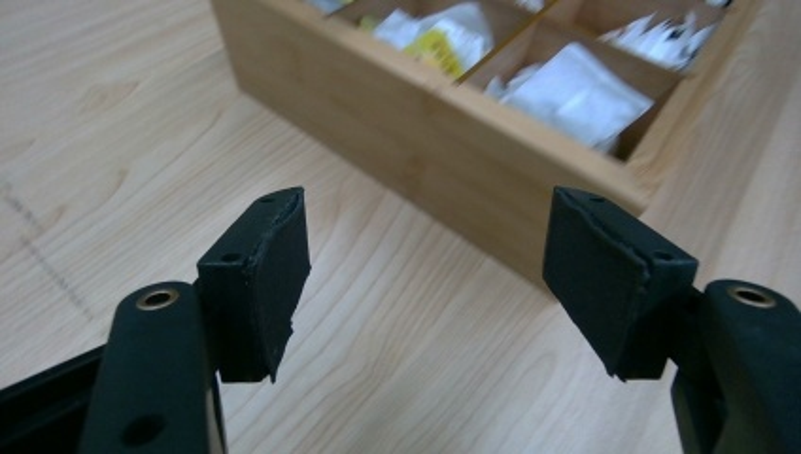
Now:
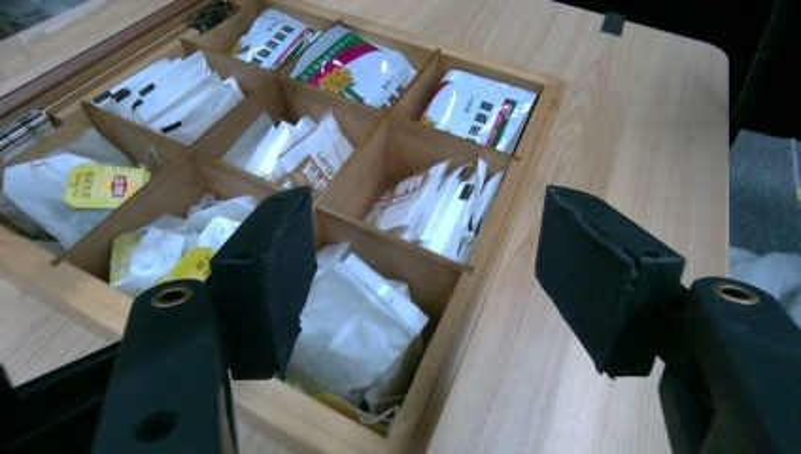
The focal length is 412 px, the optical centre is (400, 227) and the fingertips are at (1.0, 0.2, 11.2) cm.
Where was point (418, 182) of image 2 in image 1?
[616, 34]
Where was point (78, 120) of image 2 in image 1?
out of view
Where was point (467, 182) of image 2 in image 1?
[675, 28]
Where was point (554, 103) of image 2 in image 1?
out of view
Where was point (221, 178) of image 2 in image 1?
out of view
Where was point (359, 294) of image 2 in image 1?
[591, 71]
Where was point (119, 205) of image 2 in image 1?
out of view
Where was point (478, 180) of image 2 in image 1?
[687, 28]
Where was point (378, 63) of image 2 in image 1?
out of view
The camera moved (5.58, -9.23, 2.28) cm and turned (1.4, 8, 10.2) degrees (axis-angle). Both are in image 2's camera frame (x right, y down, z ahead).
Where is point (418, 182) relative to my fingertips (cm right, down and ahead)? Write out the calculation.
In image 1: (616, 34)
Lens distortion: small
Corrected for the turn = (616, 34) rotated by (-1.4, -8, -10.2) degrees = (512, 28)
Disparity in y = 28 - 182 = -154 px
Pixels from centre = 28 - 227 = -199 px
Depth = (focal length × move down - pixels from centre × move ahead) / disparity = (412 × (-9.23) - (-199) × 2.28) / (-154) = (-3802.76 - (-453.72)) / (-154) = -3349.04 / (-154) = 21.7 cm
Right of the camera = (x - centre x) × depth / focal length = (418 - 400) × 21.7 / 412 = 0.9 cm
Down from the camera = (y - centre y) × depth / focal length = (182 - 227) × 21.7 / 412 = -2.4 cm
Offset = (right, down, depth) - fingertips = (0.9, -2.4, 21.7) - (1.0, 0.2, 11.2) = (-0.1, -2.6, 10.5) cm
Between the fingers? no
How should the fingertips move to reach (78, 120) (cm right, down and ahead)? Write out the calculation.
In image 1: out of view, so can't triangulate
Depth by eye ≈ 20.7 cm
Right of the camera ≈ -16.4 cm
Down from the camera ≈ -5.5 cm
Offset = (right, down, depth) - fingertips = (-16.4, -5.5, 20.7) - (1.0, 0.2, 11.2) = (-17.4, -5.7, 9.5) cm
Between the fingers? no
